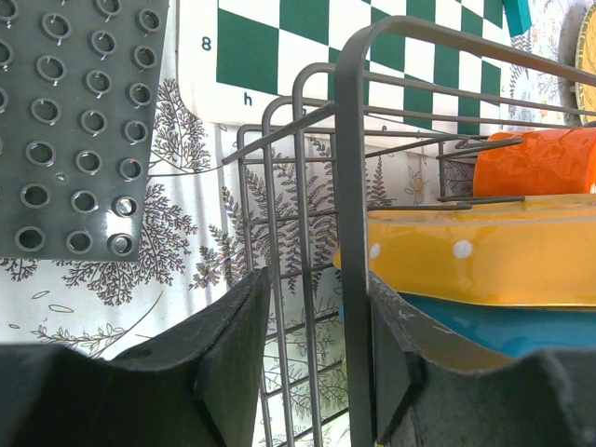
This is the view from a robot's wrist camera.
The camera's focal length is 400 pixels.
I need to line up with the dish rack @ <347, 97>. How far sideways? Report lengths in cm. 1.1 right
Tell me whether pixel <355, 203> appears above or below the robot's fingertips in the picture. above
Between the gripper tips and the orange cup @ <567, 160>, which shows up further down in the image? the gripper tips
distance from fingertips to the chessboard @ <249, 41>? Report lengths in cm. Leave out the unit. 13.7
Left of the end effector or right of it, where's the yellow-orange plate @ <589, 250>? right
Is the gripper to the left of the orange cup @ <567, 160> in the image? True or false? true
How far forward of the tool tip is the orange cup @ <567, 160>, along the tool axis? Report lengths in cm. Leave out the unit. 13.4
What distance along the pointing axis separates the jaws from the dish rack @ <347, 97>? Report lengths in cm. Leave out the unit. 2.1
